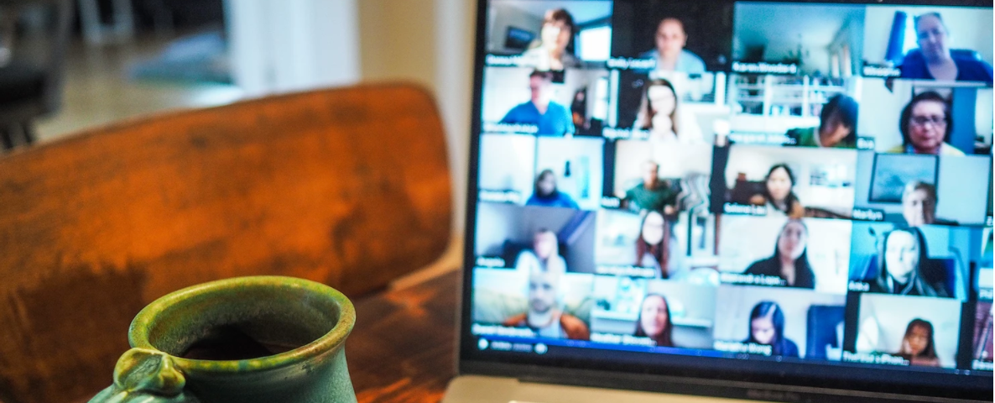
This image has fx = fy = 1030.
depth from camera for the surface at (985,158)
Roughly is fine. 52 cm.
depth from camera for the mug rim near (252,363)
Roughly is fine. 40 cm.
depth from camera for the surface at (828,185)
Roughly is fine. 53 cm.
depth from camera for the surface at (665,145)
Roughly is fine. 54 cm.
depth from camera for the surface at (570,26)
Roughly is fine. 54 cm.
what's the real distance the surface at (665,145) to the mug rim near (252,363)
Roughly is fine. 25 cm.
